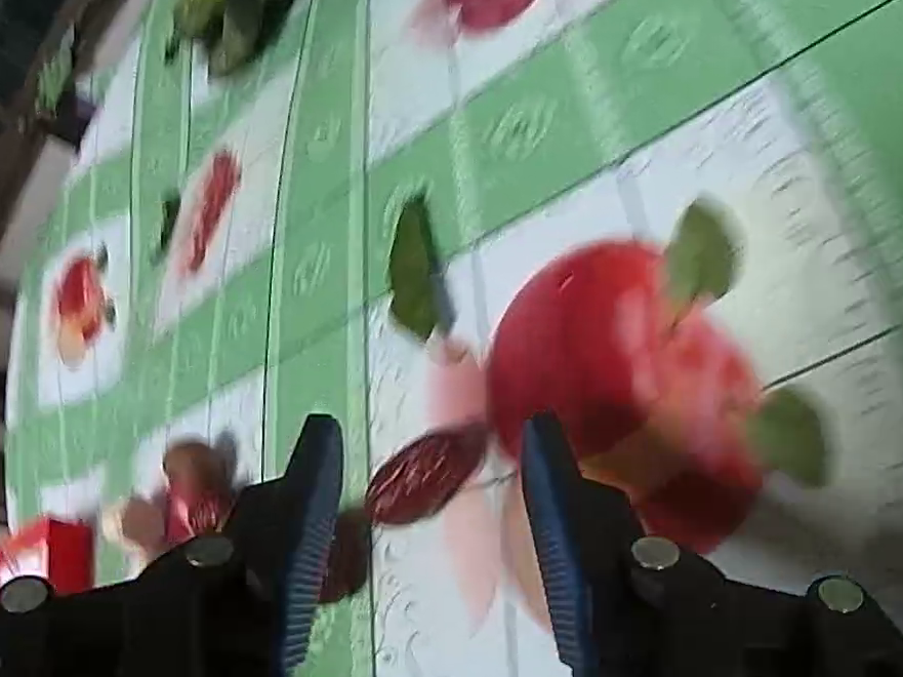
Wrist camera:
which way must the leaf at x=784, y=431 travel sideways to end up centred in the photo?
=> left
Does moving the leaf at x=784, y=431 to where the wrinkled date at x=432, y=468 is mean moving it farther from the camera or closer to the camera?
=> farther
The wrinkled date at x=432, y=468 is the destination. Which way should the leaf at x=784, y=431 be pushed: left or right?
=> left
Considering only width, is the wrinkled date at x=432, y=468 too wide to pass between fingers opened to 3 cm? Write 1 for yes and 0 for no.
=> 0
